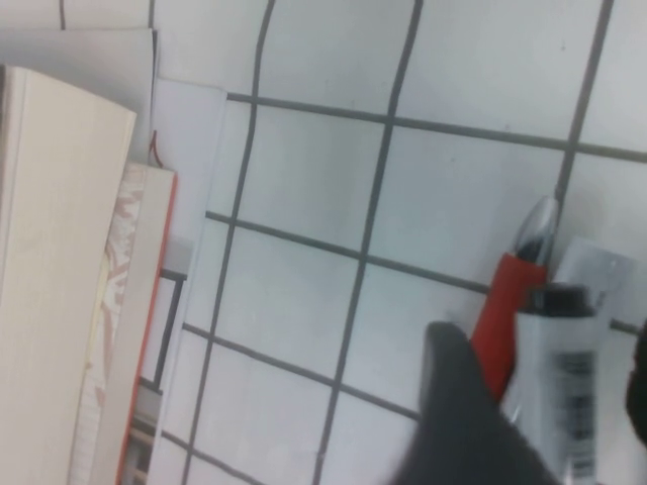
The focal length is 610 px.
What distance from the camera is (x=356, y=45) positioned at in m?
0.18

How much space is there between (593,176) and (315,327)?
88mm

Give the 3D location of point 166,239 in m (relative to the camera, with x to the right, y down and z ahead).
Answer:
(-0.051, -0.003, 0.211)

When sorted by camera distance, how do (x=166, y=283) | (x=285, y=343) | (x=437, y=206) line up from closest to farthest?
(x=437, y=206) < (x=285, y=343) < (x=166, y=283)

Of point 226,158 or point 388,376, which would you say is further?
point 226,158

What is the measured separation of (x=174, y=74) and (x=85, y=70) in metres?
0.04

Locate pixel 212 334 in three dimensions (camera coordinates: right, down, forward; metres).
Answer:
(-0.034, 0.029, 0.205)

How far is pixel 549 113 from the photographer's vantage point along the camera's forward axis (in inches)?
6.07

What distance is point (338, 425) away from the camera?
183 millimetres

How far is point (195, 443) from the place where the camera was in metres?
0.21

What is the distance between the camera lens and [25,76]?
15.8cm

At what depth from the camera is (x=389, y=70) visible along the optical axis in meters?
0.17

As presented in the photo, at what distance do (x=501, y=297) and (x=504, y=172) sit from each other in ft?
0.11

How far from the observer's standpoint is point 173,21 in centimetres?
21.2

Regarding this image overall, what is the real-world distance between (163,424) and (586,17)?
7.12 inches

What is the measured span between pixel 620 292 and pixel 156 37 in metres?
0.17

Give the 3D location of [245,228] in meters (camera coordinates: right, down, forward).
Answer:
(-0.023, -0.007, 0.199)

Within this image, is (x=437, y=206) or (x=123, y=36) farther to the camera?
(x=123, y=36)

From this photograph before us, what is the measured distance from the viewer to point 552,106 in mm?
154

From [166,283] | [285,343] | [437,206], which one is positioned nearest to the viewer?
[437,206]

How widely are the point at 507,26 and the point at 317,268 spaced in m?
0.08

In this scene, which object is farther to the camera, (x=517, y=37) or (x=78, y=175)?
(x=78, y=175)

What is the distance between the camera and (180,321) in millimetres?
211
